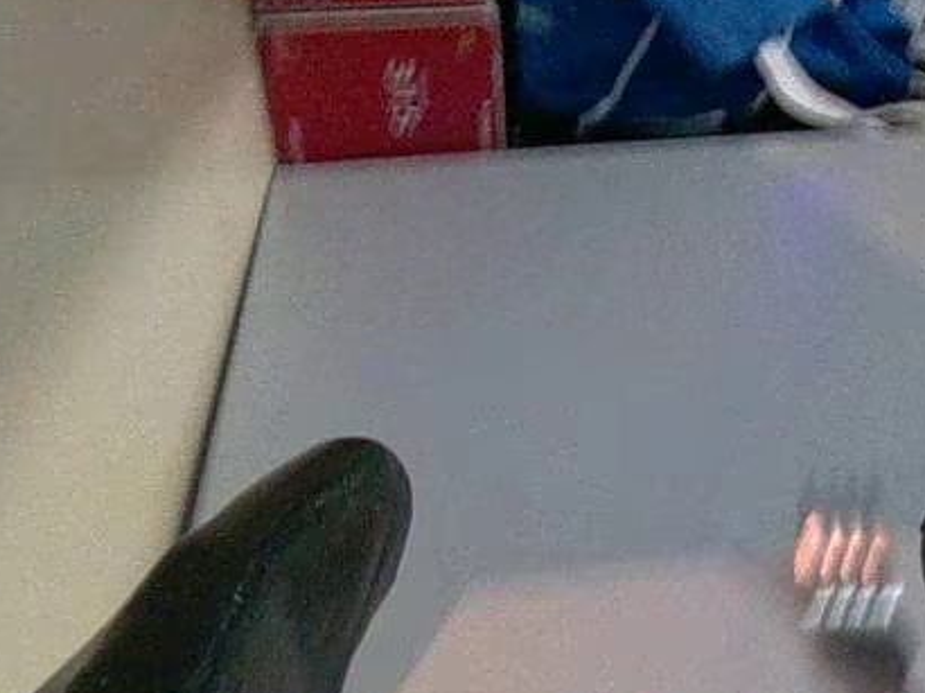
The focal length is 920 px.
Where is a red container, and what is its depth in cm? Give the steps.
Pixel: (400, 82)
Endpoints: (378, 12), (387, 153)
Size in the image = √((387 − 378)² + (153 − 12)²) = 141 px
Actual size ≈ 9.1 cm
Distance = focal length × actual size / size in the image = 920 × 9.1 / 141 = 59.4 cm
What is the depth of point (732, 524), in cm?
30.1
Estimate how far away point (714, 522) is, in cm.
30.1
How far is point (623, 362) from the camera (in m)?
0.393
